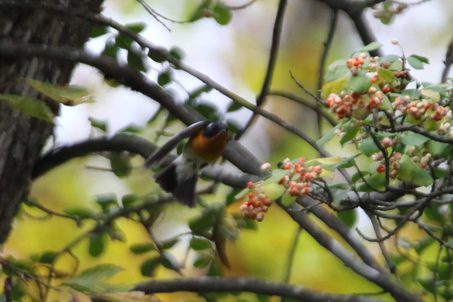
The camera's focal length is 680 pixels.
[request] I'd like the distance from the camera to the perched bird at (x=189, y=159). Round it. Say it as you would aloud.
[reply] Sixty-nine centimetres
[request] Calculate the distance from the perched bird at (x=189, y=159) to pixel (x=215, y=124). Round it. Say it as you would aloud.
[reply] Eight centimetres
[request] Tell me the distance from the camera to pixel (x=13, y=155). Round it. Say it as you would aloud.
[reply] Fifty-five centimetres
[request] From the viewpoint of this shot, is pixel (x=229, y=129) under 120 centimetres away? Answer yes or no.
[reply] Yes
[request] Does pixel (x=215, y=124) fall at a range of less than 50 centimetres from the camera? Answer yes or no.
[reply] No
